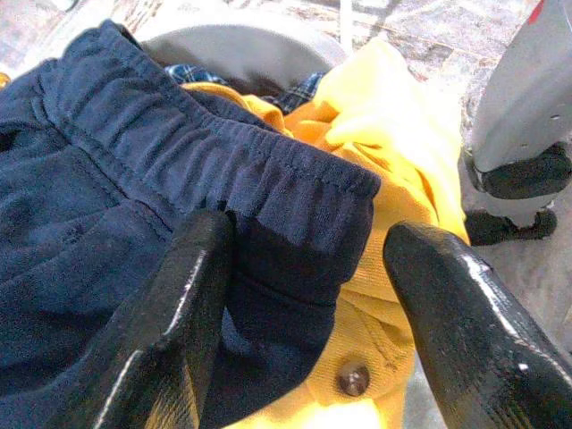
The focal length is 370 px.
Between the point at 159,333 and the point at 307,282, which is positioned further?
the point at 307,282

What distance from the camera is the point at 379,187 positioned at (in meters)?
0.107

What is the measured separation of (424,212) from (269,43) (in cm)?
19.8

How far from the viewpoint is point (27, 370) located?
0.093 metres

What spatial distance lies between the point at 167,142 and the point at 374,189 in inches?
2.69

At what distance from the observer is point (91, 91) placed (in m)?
0.128

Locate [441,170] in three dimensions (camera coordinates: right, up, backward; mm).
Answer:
(69, 19, -164)

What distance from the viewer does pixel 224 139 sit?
0.375 feet

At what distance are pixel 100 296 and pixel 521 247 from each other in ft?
2.524

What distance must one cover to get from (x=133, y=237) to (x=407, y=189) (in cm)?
10.6

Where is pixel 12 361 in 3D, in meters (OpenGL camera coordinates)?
(-0.071, -0.038, -0.093)

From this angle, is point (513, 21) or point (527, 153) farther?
point (513, 21)

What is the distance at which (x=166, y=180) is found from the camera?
0.115 meters

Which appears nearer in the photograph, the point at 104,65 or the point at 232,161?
the point at 232,161

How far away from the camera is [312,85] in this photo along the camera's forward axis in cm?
25.4

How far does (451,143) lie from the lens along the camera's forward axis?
0.595ft

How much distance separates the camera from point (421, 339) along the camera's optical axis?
0.082m

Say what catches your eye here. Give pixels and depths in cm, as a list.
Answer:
- navy elastic waistband (268, 170): 10.3 cm
